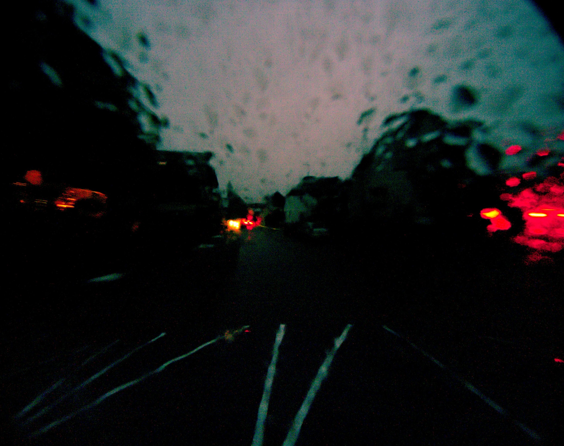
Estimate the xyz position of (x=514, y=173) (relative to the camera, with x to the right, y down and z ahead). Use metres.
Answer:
(36.09, -8.00, 30.94)

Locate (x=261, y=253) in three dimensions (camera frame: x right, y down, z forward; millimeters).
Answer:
(-1189, 1500, 10607)

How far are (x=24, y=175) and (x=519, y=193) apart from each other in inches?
1914

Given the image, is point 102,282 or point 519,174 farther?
point 519,174

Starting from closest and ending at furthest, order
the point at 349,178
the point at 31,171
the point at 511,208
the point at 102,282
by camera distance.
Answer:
the point at 102,282 → the point at 31,171 → the point at 349,178 → the point at 511,208

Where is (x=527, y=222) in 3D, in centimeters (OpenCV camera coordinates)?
(1769, -18, 1433)

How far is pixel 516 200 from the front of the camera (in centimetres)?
2854

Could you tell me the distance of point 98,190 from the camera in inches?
376

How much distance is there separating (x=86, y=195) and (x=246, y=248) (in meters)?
8.29

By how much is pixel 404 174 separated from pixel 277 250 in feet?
35.3

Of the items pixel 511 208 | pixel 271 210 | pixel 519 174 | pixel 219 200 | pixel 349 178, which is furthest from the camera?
pixel 271 210

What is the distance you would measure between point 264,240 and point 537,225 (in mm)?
19901

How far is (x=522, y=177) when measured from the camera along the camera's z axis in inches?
1189

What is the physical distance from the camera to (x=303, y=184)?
33739 mm

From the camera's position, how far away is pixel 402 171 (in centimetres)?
1423

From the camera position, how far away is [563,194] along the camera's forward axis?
17452 mm

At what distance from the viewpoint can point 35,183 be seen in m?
7.16

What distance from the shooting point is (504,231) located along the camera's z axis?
9.28 metres

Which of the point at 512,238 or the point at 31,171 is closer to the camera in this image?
the point at 31,171

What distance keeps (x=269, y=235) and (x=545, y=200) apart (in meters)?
28.0

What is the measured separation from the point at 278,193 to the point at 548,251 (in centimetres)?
5646

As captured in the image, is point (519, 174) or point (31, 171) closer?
point (31, 171)

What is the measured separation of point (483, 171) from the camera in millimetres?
10214
